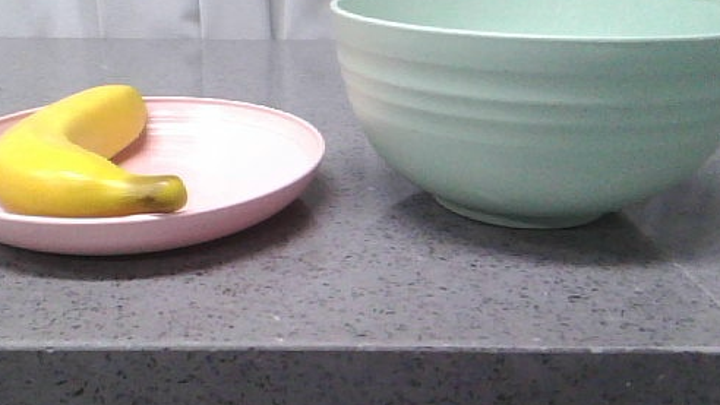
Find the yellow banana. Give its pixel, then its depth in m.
(59, 161), 0.285 m
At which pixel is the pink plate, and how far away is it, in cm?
(240, 158), 42.9 cm
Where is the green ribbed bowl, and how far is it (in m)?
(511, 106), 0.270 m
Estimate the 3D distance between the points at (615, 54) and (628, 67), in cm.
0.7
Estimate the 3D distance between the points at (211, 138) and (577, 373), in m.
0.270
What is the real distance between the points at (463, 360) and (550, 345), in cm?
3.1
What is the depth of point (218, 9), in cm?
82.0
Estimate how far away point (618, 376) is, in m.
0.254
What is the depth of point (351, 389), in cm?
25.7
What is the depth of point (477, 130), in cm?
28.1
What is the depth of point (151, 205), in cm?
27.9
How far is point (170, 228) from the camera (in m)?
0.286
